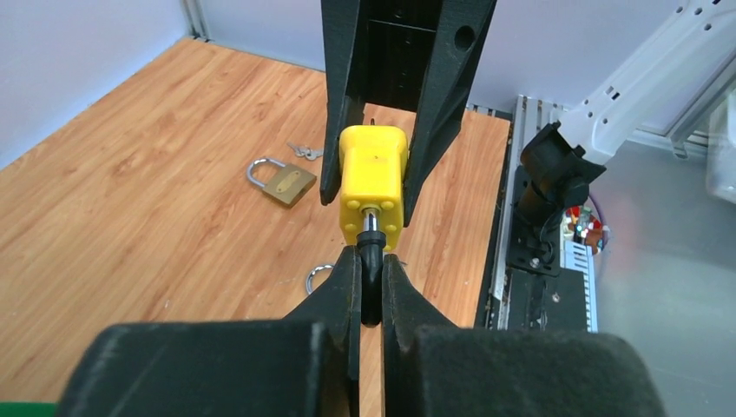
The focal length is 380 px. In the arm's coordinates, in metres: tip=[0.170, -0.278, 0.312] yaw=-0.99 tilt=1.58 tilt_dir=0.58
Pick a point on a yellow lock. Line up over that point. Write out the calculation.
Yellow lock: pixel (374, 145)
Going straight down, the gripper lands at: (372, 259)
Offset right in the picture: about -0.001 m
Offset up in the picture: about 0.035 m
Picture right, in the arm's axes = (cos(yaw), sin(yaw)) = (cos(-0.99), sin(-0.99)) = (0.549, -0.836)
Picture up, in the arm's axes = (-sin(yaw), cos(yaw)) = (0.836, 0.549)
Move = offset right * picture right + offset up * picture up = -0.001 * (0.549, -0.836) + 0.035 * (0.836, 0.549) = (0.029, 0.020) m
Target = tip + move = (0.170, -0.278) + (0.029, 0.020) = (0.199, -0.258) m
Length of the move = sqrt(0.029^2 + 0.020^2) = 0.035 m
Already lined up (within 0.02 m)? 0.035 >= 0.02, so no
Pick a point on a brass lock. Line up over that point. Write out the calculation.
Brass lock: pixel (292, 182)
Going straight down, the gripper lands at: (372, 259)
Offset right in the picture: about -0.115 m
Offset up in the picture: about 0.303 m
Picture right, in the arm's axes = (cos(yaw), sin(yaw)) = (cos(-0.99), sin(-0.99)) = (0.549, -0.836)
Picture up, in the arm's axes = (-sin(yaw), cos(yaw)) = (0.836, 0.549)
Move = offset right * picture right + offset up * picture up = -0.115 * (0.549, -0.836) + 0.303 * (0.836, 0.549) = (0.190, 0.262) m
Target = tip + move = (0.170, -0.278) + (0.190, 0.262) = (0.360, -0.016) m
Length of the move = sqrt(0.190^2 + 0.262^2) = 0.324 m
Already lined up (within 0.02 m)? 0.324 >= 0.02, so no
